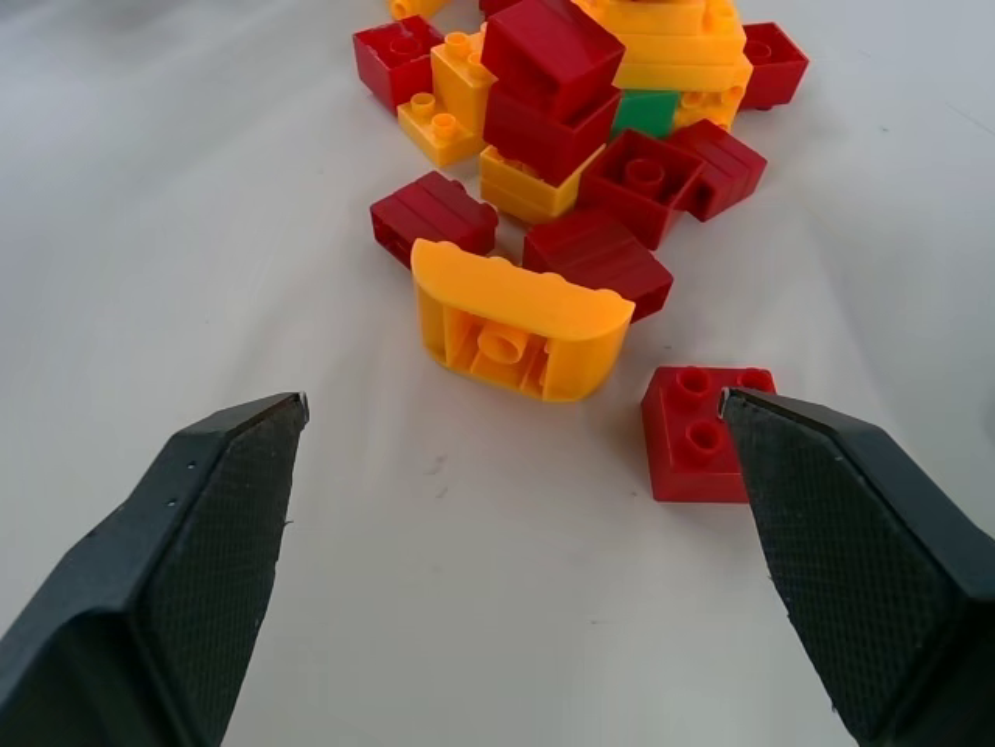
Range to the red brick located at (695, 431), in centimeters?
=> It's 14.9 cm away.
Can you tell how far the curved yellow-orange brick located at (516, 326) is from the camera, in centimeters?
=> Its depth is about 14.9 cm.
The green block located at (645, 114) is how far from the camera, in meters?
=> Estimated at 0.208 m.
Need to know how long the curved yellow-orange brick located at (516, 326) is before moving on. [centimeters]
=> I make the curved yellow-orange brick located at (516, 326) about 5.4 cm.
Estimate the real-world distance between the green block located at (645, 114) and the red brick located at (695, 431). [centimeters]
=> approx 11.8 cm
